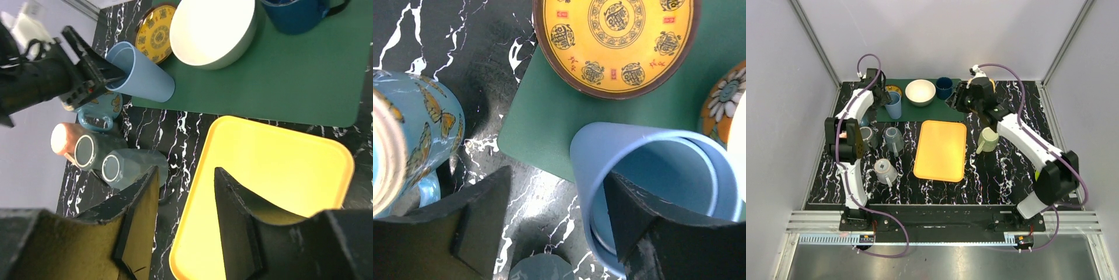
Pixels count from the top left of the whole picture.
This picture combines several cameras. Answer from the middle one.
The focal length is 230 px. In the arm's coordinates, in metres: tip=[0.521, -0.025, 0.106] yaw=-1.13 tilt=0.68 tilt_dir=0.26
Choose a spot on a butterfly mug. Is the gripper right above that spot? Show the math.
Butterfly mug: at (425, 134)
Spot straight below the gripper: (546, 144)
Error right in the image ≈ -0.080 m
Error up in the image ≈ 0.025 m
Image right, in the arm's axes = (cos(yaw), sin(yaw)) = (cos(-1.13), sin(-1.13)) = (0.427, -0.904)
Image up, in the arm's axes = (-sin(yaw), cos(yaw)) = (0.904, 0.427)
Move = error right × image right + error up × image up = -0.080 × (0.427, -0.904) + 0.025 × (0.904, 0.427) = (-0.012, 0.083) m
Goal = tip + move = (0.521, -0.025) + (-0.012, 0.083) = (0.509, 0.058) m
Distance to move = √((-0.012)² + 0.083²) = 0.084 m
Lined up (within 0.02 m)? 0.084 ≥ 0.02, so no
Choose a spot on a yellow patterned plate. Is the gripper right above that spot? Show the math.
Yellow patterned plate: at (615, 41)
Spot straight below the gripper: (546, 144)
Error right in the image ≈ 0.065 m
Error up in the image ≈ 0.100 m
Image right, in the arm's axes = (cos(yaw), sin(yaw)) = (cos(-1.13), sin(-1.13)) = (0.427, -0.904)
Image up, in the arm's axes = (-sin(yaw), cos(yaw)) = (0.904, 0.427)
Move = error right × image right + error up × image up = 0.065 × (0.427, -0.904) + 0.100 × (0.904, 0.427) = (0.118, -0.016) m
Goal = tip + move = (0.521, -0.025) + (0.118, -0.016) = (0.639, -0.041) m
Distance to move = √(0.118² + (-0.016)²) = 0.119 m
Lined up (within 0.02 m)? 0.119 ≥ 0.02, so no
